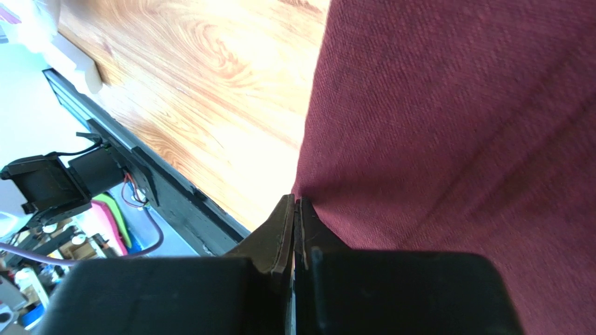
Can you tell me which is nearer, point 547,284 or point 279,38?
point 547,284

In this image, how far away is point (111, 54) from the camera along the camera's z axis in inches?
11.75

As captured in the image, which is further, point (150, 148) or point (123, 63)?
point (150, 148)

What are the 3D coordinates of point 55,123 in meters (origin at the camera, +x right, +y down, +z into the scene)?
(-0.524, -0.095, 0.652)

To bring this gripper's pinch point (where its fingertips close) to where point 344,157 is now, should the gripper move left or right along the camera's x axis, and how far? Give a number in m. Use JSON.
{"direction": "right", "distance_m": 0.022}

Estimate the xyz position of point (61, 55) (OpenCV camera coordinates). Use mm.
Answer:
(-275, -131, 352)

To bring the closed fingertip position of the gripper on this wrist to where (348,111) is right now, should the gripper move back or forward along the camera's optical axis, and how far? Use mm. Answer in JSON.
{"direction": "back", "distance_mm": 31}

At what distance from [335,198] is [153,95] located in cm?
21.6

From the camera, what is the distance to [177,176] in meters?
0.371

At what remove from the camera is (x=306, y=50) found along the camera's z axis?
5.16 inches

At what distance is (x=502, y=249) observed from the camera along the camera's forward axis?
11.0 cm

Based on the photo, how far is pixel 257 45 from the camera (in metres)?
0.151

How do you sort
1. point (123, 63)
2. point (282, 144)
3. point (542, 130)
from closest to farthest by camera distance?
point (542, 130)
point (282, 144)
point (123, 63)

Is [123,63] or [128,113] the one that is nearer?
[123,63]

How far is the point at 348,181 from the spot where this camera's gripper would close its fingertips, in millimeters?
31

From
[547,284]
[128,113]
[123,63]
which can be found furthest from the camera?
[128,113]

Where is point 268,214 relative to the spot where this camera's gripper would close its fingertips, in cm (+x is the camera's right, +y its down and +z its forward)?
(-1.9, 2.0, 8.5)

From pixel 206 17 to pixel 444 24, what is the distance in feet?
0.428

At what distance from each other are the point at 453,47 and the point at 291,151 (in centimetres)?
10.4

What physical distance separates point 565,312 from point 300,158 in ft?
0.387

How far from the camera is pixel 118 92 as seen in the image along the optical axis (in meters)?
0.344

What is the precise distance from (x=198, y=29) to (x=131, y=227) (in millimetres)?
834

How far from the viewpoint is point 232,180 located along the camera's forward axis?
0.815 feet

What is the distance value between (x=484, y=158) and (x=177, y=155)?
0.281m

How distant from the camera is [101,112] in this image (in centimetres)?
47.3

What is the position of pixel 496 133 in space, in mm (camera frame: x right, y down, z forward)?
(62, -10, 90)

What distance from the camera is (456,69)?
0.088 meters
